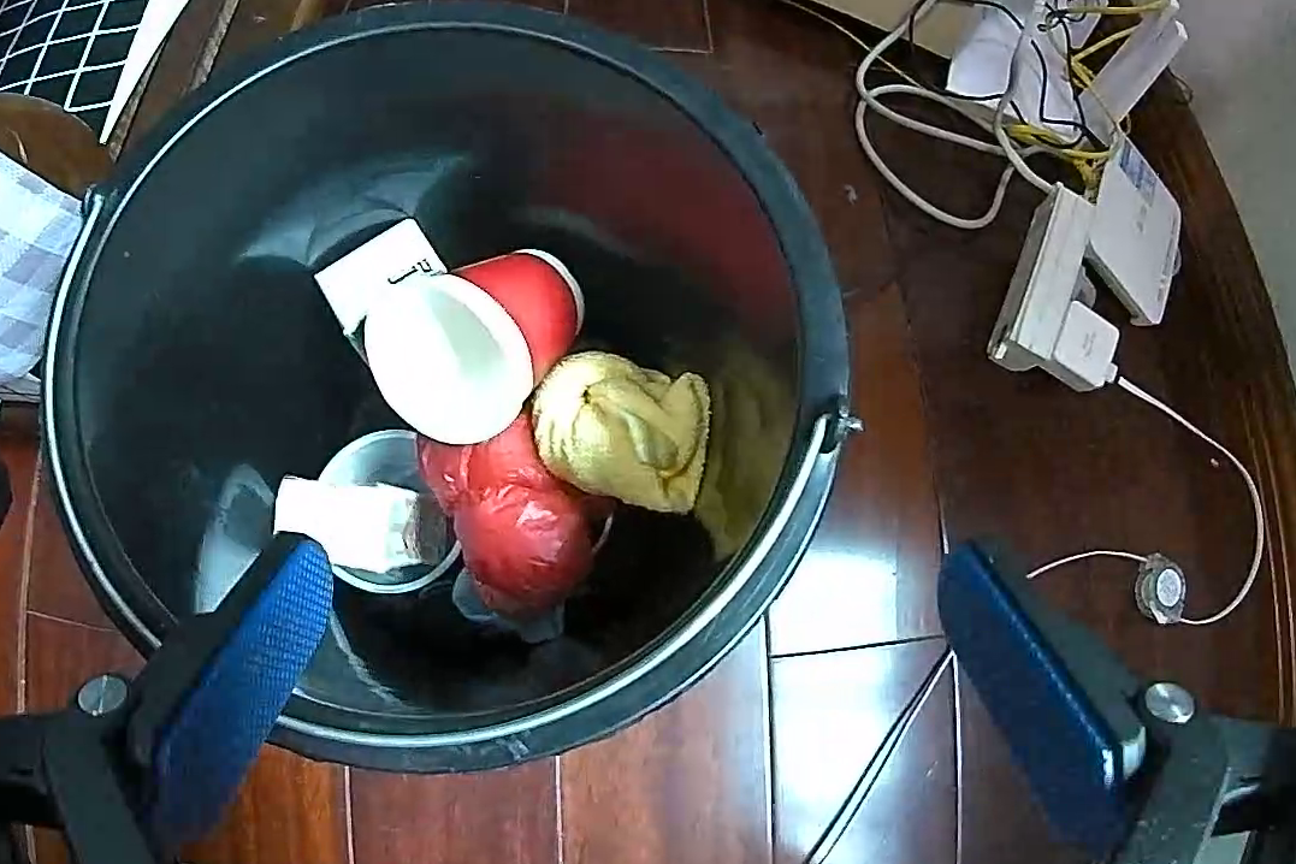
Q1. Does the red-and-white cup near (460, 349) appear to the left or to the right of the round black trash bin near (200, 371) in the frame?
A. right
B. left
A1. A.

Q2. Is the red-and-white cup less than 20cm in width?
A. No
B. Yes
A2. B.

